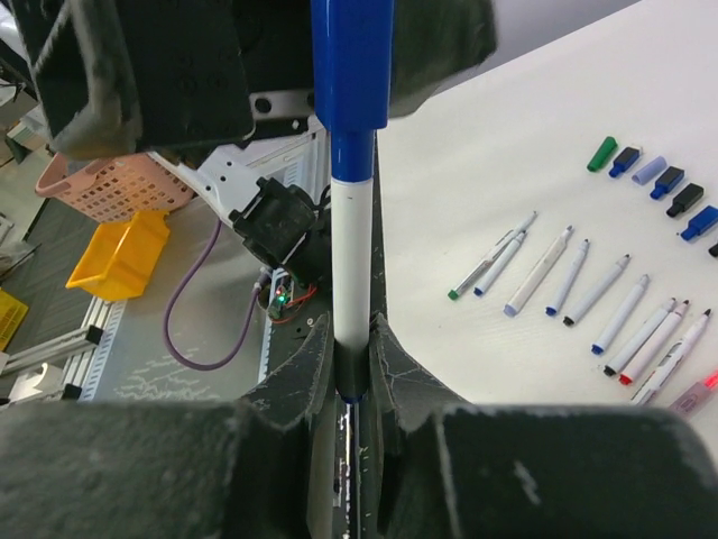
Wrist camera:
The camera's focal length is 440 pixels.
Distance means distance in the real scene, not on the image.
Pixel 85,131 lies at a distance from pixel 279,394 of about 0.081 m.
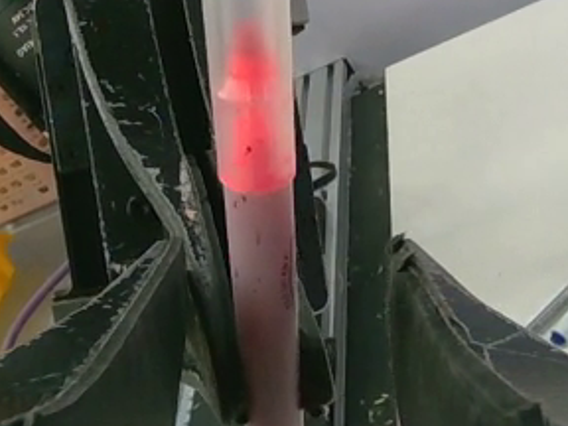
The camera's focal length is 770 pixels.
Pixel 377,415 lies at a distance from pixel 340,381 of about 0.042 m.
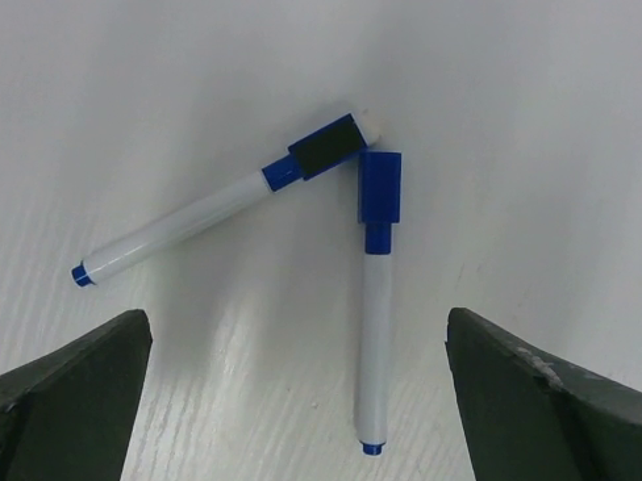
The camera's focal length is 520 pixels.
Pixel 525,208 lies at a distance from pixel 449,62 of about 0.056 m.
